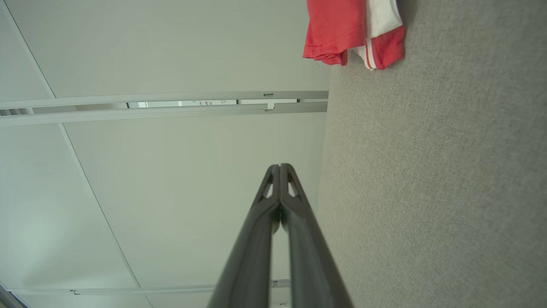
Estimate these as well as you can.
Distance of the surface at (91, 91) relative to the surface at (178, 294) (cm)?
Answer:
104.9
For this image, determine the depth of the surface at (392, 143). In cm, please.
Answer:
21.2
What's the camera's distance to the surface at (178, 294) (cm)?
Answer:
109.8
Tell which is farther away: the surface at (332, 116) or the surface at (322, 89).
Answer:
surface at (322, 89)
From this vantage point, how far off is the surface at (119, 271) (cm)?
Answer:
100.2
